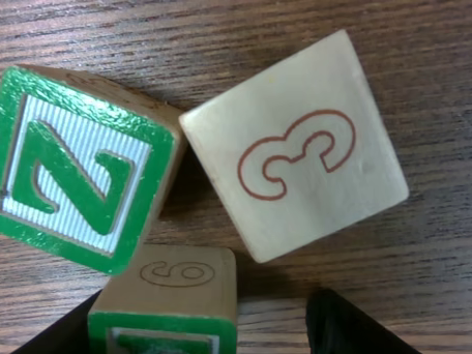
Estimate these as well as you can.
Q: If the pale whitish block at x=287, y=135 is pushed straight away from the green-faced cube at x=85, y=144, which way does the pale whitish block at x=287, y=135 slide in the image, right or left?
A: Right.
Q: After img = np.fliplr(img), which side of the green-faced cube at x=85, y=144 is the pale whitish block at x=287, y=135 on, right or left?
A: Left.
